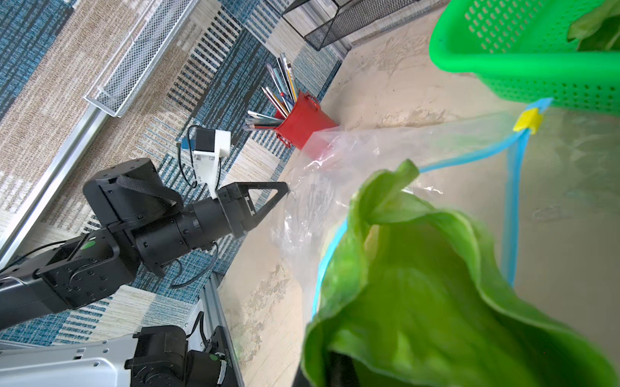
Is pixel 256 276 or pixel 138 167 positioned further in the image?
pixel 256 276

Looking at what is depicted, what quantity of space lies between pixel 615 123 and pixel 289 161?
0.584 metres

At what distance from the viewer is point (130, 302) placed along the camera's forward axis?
0.683m

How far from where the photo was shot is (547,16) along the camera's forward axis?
283 mm

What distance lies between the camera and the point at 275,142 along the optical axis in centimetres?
76.7

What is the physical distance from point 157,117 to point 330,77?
482 millimetres

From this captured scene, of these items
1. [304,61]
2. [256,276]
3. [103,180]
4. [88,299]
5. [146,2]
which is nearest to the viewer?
[103,180]

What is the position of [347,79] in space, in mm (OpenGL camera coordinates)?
(97, 269, -657)

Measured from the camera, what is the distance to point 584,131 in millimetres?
214

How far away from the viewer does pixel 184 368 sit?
0.409 metres

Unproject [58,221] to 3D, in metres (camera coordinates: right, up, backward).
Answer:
(-0.548, -0.058, -0.595)

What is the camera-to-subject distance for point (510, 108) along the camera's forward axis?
0.277 m

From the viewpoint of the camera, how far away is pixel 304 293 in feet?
1.310

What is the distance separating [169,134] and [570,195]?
0.729 metres

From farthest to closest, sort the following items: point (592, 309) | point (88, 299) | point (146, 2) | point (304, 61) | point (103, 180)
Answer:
1. point (304, 61)
2. point (146, 2)
3. point (88, 299)
4. point (103, 180)
5. point (592, 309)

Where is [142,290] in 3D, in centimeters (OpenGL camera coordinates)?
(-43.2, -23.6, -69.0)

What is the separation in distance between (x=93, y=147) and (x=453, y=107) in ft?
2.343

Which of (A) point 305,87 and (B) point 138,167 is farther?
(A) point 305,87

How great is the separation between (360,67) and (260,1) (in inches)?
12.10

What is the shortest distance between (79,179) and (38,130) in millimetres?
107

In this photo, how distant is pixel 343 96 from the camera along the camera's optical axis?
62.8cm

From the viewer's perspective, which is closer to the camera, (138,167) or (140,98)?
(138,167)

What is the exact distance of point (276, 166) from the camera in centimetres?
77.9
